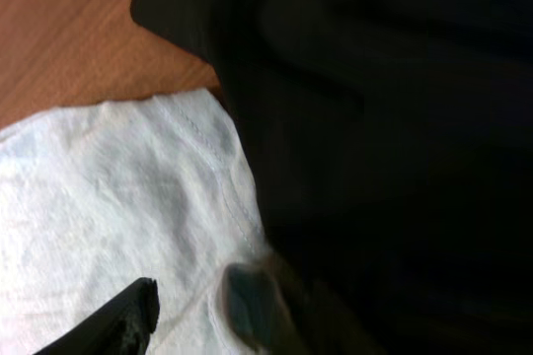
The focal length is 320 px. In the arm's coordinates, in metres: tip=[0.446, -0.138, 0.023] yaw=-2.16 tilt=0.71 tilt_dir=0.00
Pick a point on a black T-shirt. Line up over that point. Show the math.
Black T-shirt: pixel (396, 148)
Going straight down, the gripper lands at: (268, 279)
Offset right in the image ≈ 0.046 m
Offset up in the image ≈ 0.045 m
Image right, in the arm's axes = (cos(yaw), sin(yaw)) = (cos(-2.16), sin(-2.16)) = (-0.556, -0.831)
Image up, in the arm's axes = (-sin(yaw), cos(yaw)) = (0.831, -0.556)
Move = offset right · image right + offset up · image up = 0.046 · (-0.556, -0.831) + 0.045 · (0.831, -0.556) = (0.012, -0.063) m
New position = tip + move = (0.446, -0.138) + (0.012, -0.063) = (0.458, -0.201) m
Distance to move = √(0.012² + (-0.063)²) = 0.064 m
Lined up to begin with (within 0.02 m)? 0.064 ≥ 0.02, so no
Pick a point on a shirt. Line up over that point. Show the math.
Shirt: pixel (101, 206)
Going straight down, the gripper lands at: (268, 279)
Offset right in the image ≈ -0.097 m
Offset up in the image ≈ 0.029 m
Image right, in the arm's axes = (cos(yaw), sin(yaw)) = (cos(-2.16), sin(-2.16)) = (-0.556, -0.831)
Image up, in the arm's axes = (-sin(yaw), cos(yaw)) = (0.831, -0.556)
Move = offset right · image right + offset up · image up = -0.097 · (-0.556, -0.831) + 0.029 · (0.831, -0.556) = (0.078, 0.064) m
New position = tip + move = (0.446, -0.138) + (0.078, 0.064) = (0.524, -0.074) m
Distance to move = √(0.078² + 0.064²) = 0.101 m
Lined up to begin with (within 0.02 m)? 0.101 ≥ 0.02, so no
